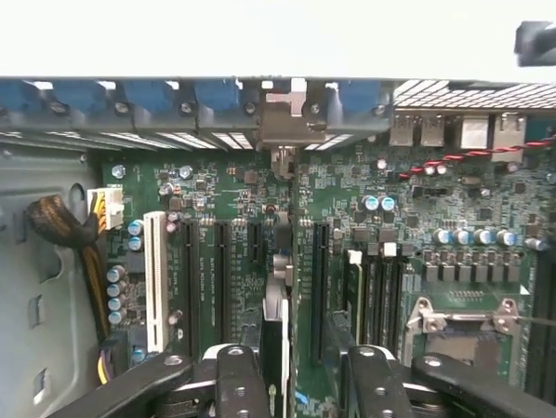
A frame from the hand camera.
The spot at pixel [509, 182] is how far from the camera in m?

About 0.230 metres

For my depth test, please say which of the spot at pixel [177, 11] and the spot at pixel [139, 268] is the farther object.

The spot at pixel [139, 268]

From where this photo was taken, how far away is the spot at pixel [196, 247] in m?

About 0.226 metres

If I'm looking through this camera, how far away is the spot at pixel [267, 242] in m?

About 0.230 metres

